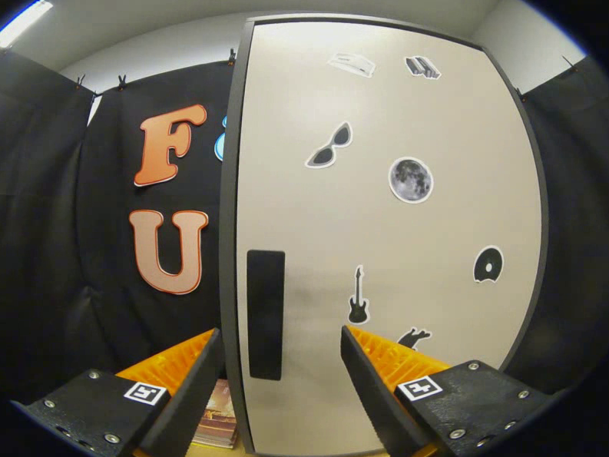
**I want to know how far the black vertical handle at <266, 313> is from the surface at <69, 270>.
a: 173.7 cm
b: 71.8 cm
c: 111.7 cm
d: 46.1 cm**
b: 71.8 cm

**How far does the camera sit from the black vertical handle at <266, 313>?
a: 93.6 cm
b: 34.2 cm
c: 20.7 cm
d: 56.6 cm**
c: 20.7 cm

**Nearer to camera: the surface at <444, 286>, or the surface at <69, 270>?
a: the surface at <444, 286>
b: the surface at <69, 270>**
a: the surface at <444, 286>

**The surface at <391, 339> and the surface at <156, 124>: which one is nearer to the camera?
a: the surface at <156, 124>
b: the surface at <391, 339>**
b: the surface at <391, 339>

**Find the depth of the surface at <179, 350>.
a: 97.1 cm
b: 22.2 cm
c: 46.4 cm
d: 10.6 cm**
d: 10.6 cm

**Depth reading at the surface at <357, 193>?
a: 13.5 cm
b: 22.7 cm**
b: 22.7 cm

